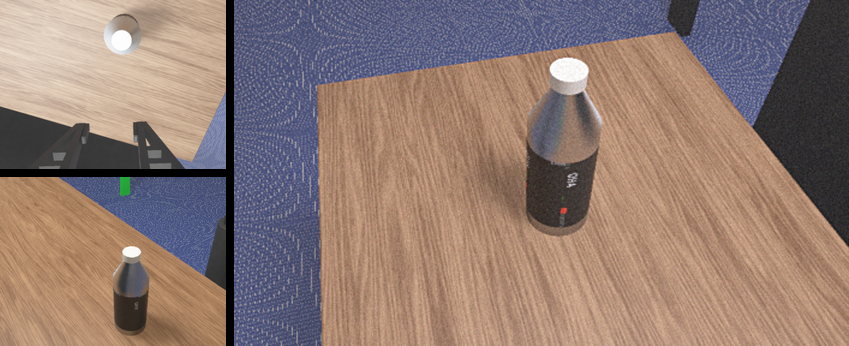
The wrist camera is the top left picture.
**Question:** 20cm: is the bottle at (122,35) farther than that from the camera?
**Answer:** Yes

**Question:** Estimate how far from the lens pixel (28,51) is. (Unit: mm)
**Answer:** 583

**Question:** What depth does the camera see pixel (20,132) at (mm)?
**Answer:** 963

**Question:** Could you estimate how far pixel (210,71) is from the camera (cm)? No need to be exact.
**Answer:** 57

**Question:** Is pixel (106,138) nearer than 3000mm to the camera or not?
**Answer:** Yes

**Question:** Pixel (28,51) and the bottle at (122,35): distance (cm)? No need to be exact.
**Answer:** 29

